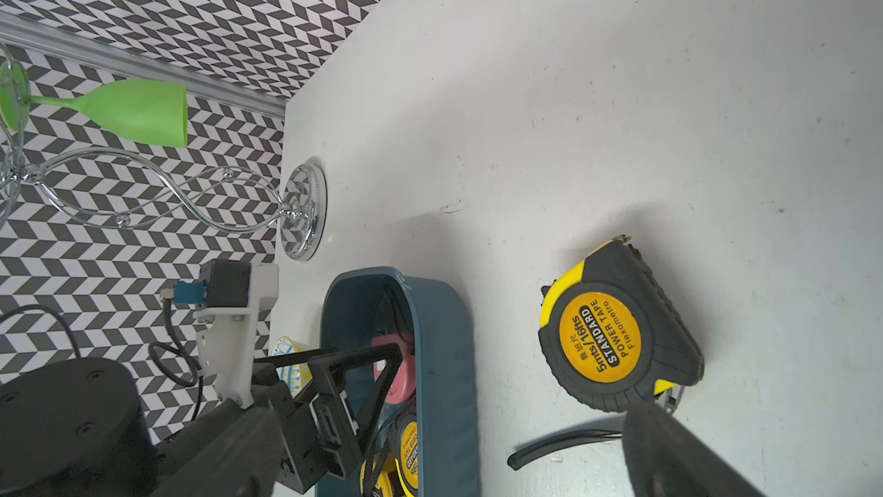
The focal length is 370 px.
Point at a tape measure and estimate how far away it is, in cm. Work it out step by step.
Location: (618, 345)
Edges: (553, 373), (669, 301)
Apparent size = sqrt((669 - 553)**2 + (373 - 301)**2) = 137 px
True size ~ 6.7 cm
Distance = focal length * true size / apparent size = 370 * 6.7 / 137 = 18.1 cm
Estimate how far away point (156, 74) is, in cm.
62.4
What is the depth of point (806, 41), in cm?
16.5
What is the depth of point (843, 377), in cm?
14.5
